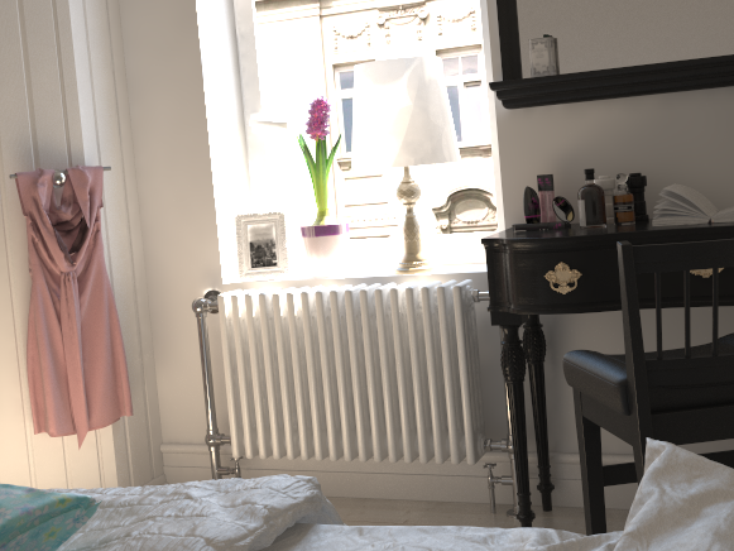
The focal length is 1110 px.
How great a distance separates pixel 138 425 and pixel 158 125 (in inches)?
39.0

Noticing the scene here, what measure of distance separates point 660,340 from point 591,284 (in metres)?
0.63

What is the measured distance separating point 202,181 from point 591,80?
4.23ft

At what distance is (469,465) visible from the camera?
3402mm

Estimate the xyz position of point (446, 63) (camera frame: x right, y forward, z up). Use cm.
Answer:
(25, 353, 67)

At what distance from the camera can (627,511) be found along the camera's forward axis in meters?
3.24

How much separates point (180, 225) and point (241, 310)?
41cm

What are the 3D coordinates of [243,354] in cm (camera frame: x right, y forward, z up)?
(-39, 346, -24)

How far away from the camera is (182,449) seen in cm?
374

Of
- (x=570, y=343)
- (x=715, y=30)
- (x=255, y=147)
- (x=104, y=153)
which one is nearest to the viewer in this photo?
(x=715, y=30)

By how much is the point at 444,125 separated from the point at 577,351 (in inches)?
41.5

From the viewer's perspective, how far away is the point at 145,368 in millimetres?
3711

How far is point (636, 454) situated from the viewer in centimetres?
223

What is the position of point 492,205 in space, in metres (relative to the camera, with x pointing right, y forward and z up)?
(0.39, 3.54, 0.22)

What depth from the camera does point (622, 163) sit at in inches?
124

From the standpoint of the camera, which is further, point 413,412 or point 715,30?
point 413,412

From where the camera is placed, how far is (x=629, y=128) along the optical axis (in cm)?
312

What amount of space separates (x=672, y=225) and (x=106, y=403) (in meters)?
1.78

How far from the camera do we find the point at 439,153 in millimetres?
3313

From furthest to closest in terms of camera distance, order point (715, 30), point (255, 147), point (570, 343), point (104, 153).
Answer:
point (255, 147) → point (104, 153) → point (570, 343) → point (715, 30)

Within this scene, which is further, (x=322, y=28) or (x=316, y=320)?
(x=322, y=28)

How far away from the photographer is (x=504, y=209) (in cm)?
327

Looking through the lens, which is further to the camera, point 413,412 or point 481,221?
point 481,221
